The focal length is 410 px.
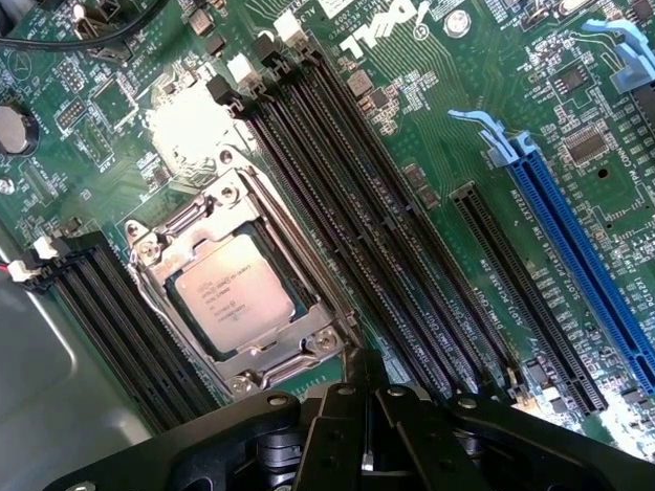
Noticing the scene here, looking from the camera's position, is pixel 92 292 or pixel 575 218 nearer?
pixel 575 218

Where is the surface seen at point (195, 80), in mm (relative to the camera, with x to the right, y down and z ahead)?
(-51, -64, 159)

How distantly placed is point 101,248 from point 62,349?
57mm

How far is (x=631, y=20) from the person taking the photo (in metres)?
0.122

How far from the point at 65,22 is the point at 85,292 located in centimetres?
11.5

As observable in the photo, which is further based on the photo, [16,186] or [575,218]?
[16,186]

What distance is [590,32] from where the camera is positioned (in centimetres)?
12.5

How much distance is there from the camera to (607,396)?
147 millimetres

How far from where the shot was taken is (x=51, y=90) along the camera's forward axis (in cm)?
17.6

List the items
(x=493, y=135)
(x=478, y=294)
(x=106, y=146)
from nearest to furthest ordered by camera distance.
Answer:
(x=493, y=135), (x=478, y=294), (x=106, y=146)

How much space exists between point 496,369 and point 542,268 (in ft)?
0.133

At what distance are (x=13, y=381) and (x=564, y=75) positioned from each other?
23.8cm

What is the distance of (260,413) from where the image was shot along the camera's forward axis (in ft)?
0.321

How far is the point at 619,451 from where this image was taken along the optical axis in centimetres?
8.0

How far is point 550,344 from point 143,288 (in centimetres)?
16.5

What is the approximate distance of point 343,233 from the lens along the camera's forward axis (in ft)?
0.504

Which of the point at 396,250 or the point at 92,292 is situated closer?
the point at 396,250

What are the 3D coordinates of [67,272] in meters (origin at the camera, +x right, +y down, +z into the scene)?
(-0.120, 0.013, 0.189)

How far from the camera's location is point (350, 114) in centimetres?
14.4

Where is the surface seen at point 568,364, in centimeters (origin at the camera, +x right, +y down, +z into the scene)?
(8.3, 4.1, 13.9)

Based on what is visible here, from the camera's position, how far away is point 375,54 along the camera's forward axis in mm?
141

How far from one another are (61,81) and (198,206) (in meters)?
0.082

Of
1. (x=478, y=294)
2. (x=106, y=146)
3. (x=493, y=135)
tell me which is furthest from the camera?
(x=106, y=146)
